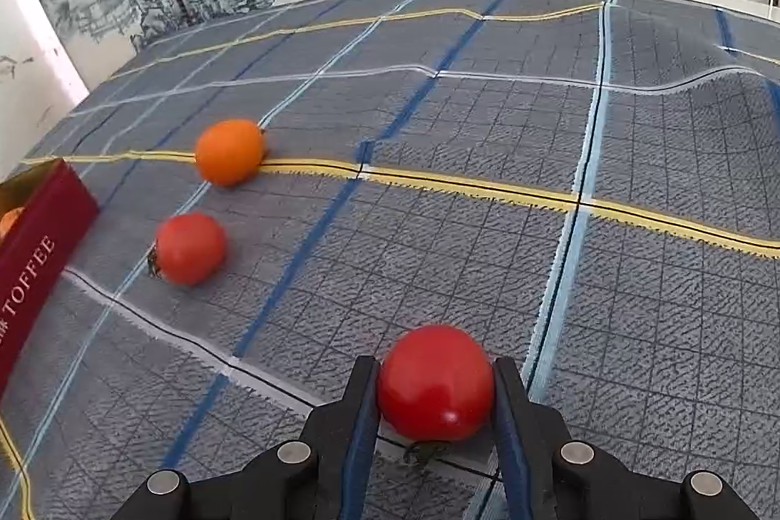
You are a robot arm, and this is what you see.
To move the orange seen at (230, 149) onto the spot where the red tomato seen at (436, 377) is, which way and how far in camera left/right, up/down and forward/back? [m] No need to be exact. Count right and down and forward as positive. Return JSON.
=> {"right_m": 0.11, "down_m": 0.08, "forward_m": -0.11}
Is the width of the red tomato seen at (436, 377) shorter than 0.07 meters? Return JSON.
=> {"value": true}
